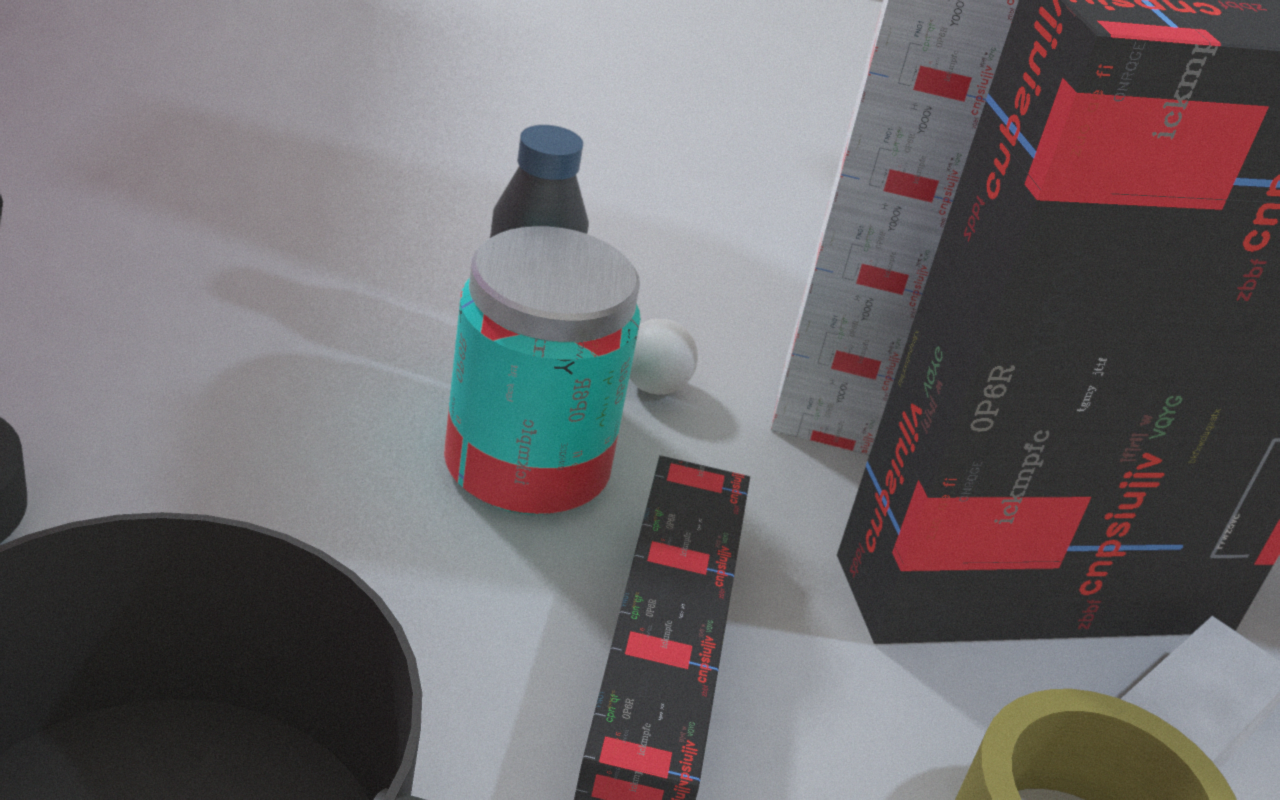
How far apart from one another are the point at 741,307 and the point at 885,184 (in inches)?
7.76

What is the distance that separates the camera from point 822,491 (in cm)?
73.1

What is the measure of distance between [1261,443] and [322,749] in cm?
40.4

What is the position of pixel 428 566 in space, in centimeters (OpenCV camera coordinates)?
(-9.3, 7.3, 64.3)

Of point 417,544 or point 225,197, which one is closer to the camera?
point 417,544

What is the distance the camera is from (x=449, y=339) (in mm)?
783

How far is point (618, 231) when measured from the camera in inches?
35.59

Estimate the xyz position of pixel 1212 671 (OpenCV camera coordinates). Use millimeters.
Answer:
(248, 117, 631)

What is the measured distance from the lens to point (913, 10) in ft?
2.049

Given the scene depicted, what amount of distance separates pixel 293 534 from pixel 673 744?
0.209 meters

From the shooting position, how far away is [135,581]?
1.705 ft

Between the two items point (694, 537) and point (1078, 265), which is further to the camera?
point (694, 537)

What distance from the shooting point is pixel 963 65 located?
63.4 cm

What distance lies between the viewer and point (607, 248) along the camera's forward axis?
662 mm

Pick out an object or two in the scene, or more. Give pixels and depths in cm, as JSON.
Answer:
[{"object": "ball", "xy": [663, 357], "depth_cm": 74.7}, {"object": "box", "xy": [667, 639], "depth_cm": 57.9}]

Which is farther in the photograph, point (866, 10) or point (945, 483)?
point (866, 10)

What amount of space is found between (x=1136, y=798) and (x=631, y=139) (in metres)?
0.581

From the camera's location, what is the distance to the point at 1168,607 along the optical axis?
2.205 ft
